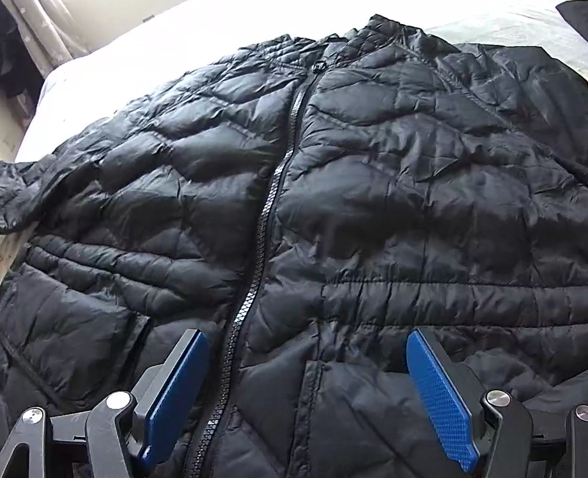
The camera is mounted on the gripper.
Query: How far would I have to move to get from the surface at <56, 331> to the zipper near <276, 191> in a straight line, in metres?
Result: 0.20
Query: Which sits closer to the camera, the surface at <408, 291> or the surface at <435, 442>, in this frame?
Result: surface at <435, 442>
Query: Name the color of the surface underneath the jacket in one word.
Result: White
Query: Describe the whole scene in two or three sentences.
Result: A black quilted jacket is spread out on a white surface, with its front zipper closed and facing up. Two gripper fingers with blue pads reach in from the bottom of the view, one on the left and one on the right.
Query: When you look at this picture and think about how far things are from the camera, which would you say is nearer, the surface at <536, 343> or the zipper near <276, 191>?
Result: surface at <536, 343>
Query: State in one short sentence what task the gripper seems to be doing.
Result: The gripper seems to be getting ready to handle or fold a garment laid out flat.
